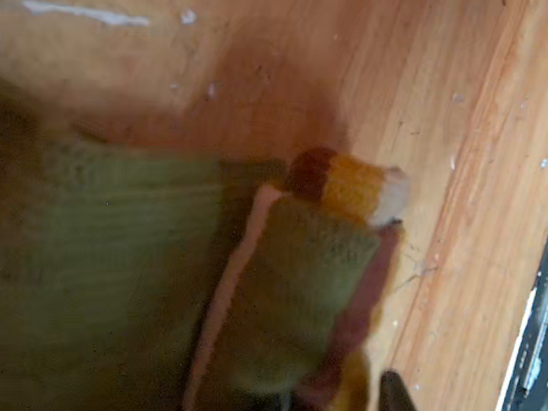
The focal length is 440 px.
**Question:** The spot at pixel (414, 96): how much farther than the spot at pixel (231, 385)? Roughly is fine.
**Answer:** Approx. 3 centimetres

**Question:** Say the depth of the spot at pixel (430, 185). Roughly is fine.
**Answer:** Approx. 13 centimetres

**Question:** Straight-line distance, the spot at pixel (383, 85) to the spot at pixel (431, 146)? Roughly is fine.
**Answer:** Approx. 3 centimetres

**Question:** What distance is the spot at pixel (486, 40) from the camera at? Roughly is fine.
**Answer:** Approx. 13 centimetres

**Question:** Range to the spot at pixel (431, 146)? Roughly is fine.
**Answer:** Approx. 13 centimetres

**Question:** Between the spot at pixel (383, 85) and the spot at pixel (467, 367), which is nearer the lens?
**Answer:** The spot at pixel (383, 85)

**Question:** Estimate how far the spot at pixel (486, 40) lies from the spot at pixel (414, 96) in the physical scene. Roughly is fine.
**Answer:** Approx. 4 centimetres

